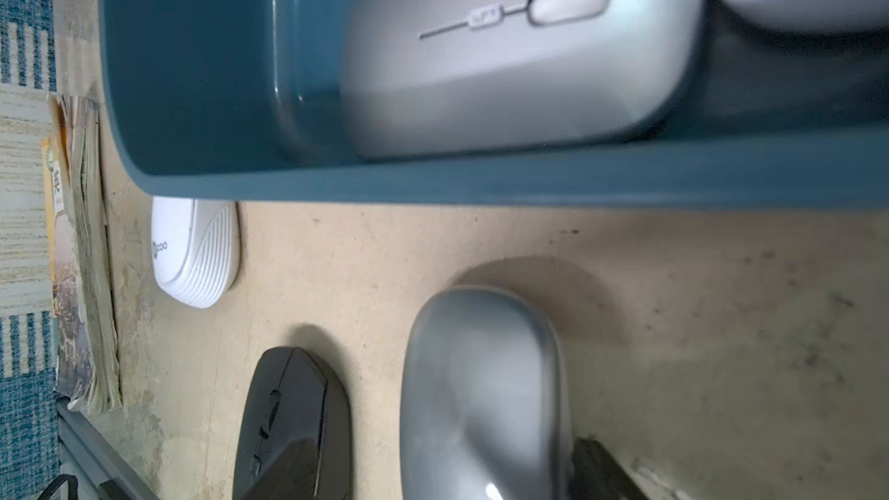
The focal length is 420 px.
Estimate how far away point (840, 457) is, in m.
0.083
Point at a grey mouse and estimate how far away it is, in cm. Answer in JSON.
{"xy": [484, 399], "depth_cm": 9.9}
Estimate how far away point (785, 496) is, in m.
0.088
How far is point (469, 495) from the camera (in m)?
0.096
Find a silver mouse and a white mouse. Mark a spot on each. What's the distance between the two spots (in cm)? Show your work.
Silver mouse: at (525, 22), depth ≈ 9.1 cm
White mouse: at (193, 227), depth ≈ 20.7 cm
Difference across the image ≈ 14.8 cm
Depth difference = 20.7 - 9.1 = 11.6 cm
Total distance = √(difference across the image² + depth difference²) = √(14.8² + 11.6²) = 18.8 cm
